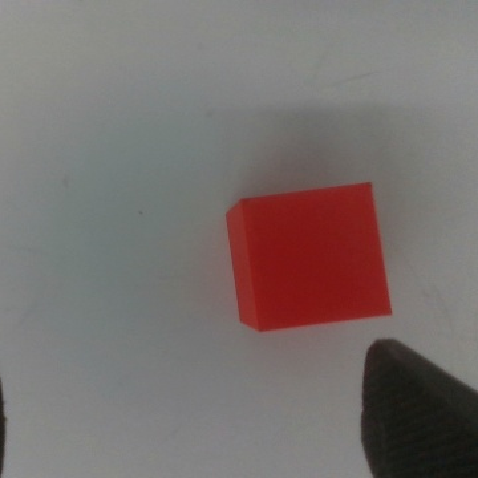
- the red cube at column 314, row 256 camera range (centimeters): 22.1
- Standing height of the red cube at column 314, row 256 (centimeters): 5.5
